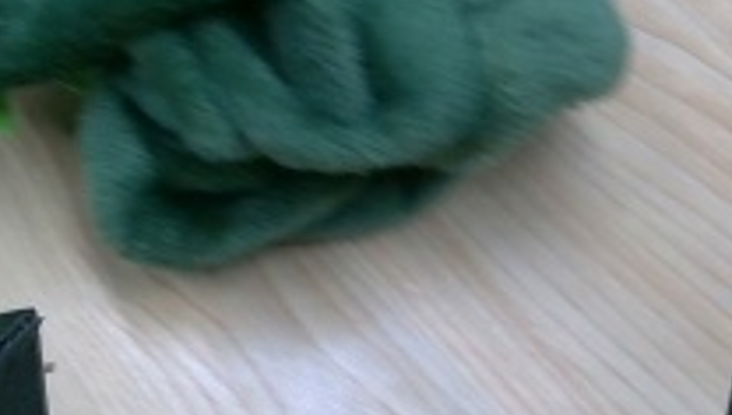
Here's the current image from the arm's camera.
From the viewpoint of this photo, the spot at pixel (656, 26) is 0.197 meters away.
The distance from the camera to the spot at pixel (371, 61) is 0.127 meters.
The spot at pixel (205, 406) lies at roughly 0.140 meters from the camera.
Seen from the camera, the spot at pixel (43, 72) lies at a depth of 0.130 meters.
Looking through the camera, the spot at pixel (526, 82) is about 0.130 meters away.
Seen from the camera, of the spot at pixel (322, 371) and the spot at pixel (237, 43) the further one is the spot at pixel (322, 371).
